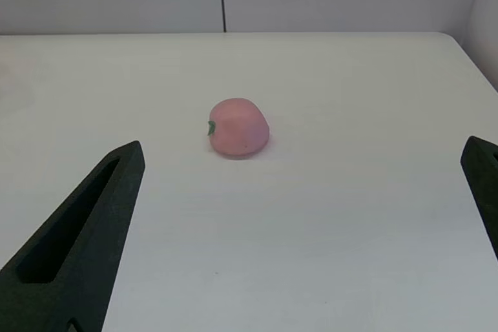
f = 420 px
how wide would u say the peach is 0.063 metres
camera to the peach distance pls 0.427 metres
